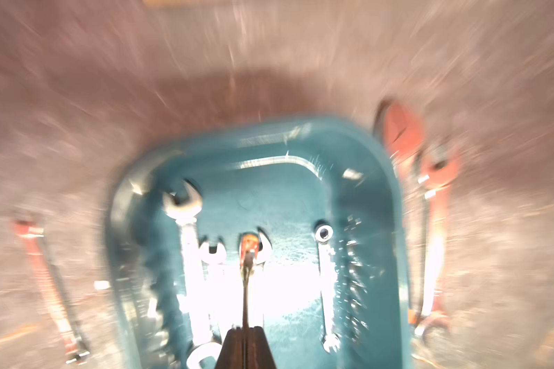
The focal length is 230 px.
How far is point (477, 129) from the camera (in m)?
0.203
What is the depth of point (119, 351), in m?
0.198
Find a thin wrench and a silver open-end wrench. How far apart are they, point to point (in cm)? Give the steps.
Thin wrench: pixel (31, 233), depth ≈ 17.8 cm
Silver open-end wrench: pixel (324, 230), depth ≈ 19.7 cm
Offset across the image ≈ 23.1 cm
Depth offset = 19.7 - 17.8 = 1.9 cm
Distance = √(offset across the image² + depth offset²) = √(23.1² + 1.9²) = 23.2 cm
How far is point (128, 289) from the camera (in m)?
0.132
